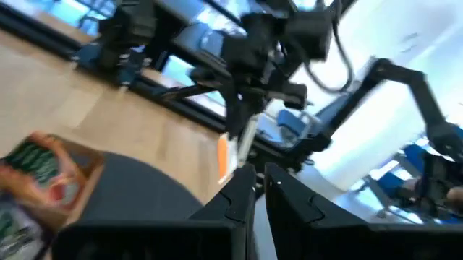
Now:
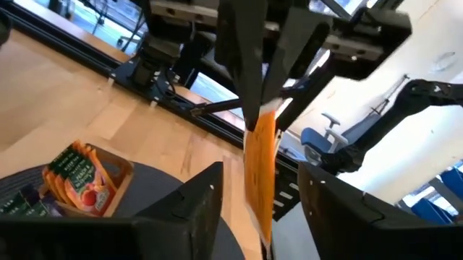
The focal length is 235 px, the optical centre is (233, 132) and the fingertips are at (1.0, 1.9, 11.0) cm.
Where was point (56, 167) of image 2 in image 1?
[15, 162]
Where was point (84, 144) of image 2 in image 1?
[46, 135]
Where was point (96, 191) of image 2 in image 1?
[64, 184]
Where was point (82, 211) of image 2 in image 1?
[49, 207]
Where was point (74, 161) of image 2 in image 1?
[36, 154]
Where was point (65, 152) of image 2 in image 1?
[23, 144]
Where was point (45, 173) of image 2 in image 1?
[1, 169]
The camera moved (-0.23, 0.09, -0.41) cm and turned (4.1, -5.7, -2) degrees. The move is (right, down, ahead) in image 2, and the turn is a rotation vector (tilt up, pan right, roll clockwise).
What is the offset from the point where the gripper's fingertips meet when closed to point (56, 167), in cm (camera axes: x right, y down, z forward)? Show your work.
Match in image 1: (15, 162)
Lens distortion: small
With the camera's turn undone = (15, 162) rotated by (-4.1, 5.7, 2) degrees = (52, 169)
Parallax in x = 52 − 56 = -4 px, too small to triangulate
Depth by eye ≈ 24.9 cm
Right of the camera ≈ -19.0 cm
Down from the camera ≈ 3.8 cm
Offset = (right, down, depth) − fingertips = (-19.0, 3.8, 24.9) − (1.0, 1.9, 11.0) = (-20.0, 1.9, 13.9) cm
Is that point where the fingertips would close? no
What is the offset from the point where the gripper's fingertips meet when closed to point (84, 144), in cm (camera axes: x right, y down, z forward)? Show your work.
Match in image 1: (46, 135)
Lens distortion: small
With the camera's turn undone = (46, 135) rotated by (-4.1, 5.7, 2) degrees = (81, 145)
Parallax in x = 81 − 84 = -3 px, too small to triangulate
Depth by eye ≈ 29.1 cm
Right of the camera ≈ -18.7 cm
Down from the camera ≈ 1.5 cm
Offset = (right, down, depth) − fingertips = (-18.7, 1.5, 29.1) − (1.0, 1.9, 11.0) = (-19.7, -0.4, 18.1) cm
Is that point where the fingertips would close? no
